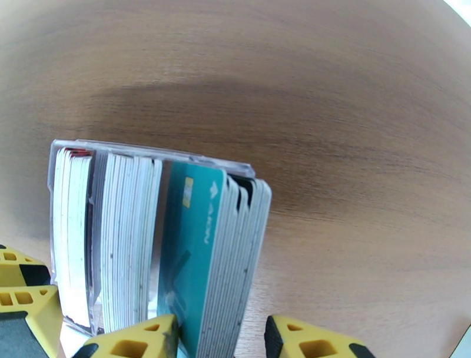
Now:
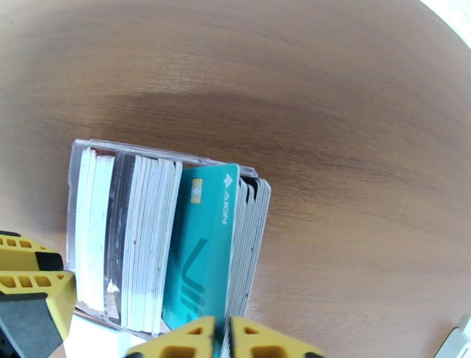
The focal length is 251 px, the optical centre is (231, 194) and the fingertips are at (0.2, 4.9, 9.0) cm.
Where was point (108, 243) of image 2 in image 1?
[90, 254]
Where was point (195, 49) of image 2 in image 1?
[186, 38]
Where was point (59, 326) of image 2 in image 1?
[44, 345]
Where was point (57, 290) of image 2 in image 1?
[39, 308]
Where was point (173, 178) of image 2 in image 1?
[151, 180]
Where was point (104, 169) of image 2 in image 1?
[80, 171]
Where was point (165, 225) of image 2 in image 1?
[145, 235]
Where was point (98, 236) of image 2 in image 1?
[76, 247]
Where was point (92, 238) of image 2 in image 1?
[71, 249]
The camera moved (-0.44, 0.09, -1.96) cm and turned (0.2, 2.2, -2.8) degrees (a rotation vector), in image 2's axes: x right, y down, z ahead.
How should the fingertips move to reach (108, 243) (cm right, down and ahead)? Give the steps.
Match in image 1: (90, 254)
Lens distortion: too large to triangulate
Depth by eye ≈ 11.1 cm
Right of the camera ≈ -6.1 cm
Down from the camera ≈ 2.4 cm
From the fingertips = (right, down, depth) − fingertips = (-6.1, 2.4, 11.1) − (0.2, 4.9, 9.0) = (-6.3, -2.5, 2.1) cm
Is that point where the fingertips would close? no
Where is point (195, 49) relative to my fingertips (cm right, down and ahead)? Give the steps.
Match in image 1: (186, 38)
Lens distortion: too large to triangulate
Depth by eye ≈ 15.4 cm
Right of the camera ≈ -2.6 cm
Down from the camera ≈ -10.4 cm
From the fingertips = (right, down, depth) − fingertips = (-2.6, -10.4, 15.4) − (0.2, 4.9, 9.0) = (-2.8, -15.3, 6.4) cm
Is that point where the fingertips would close? no
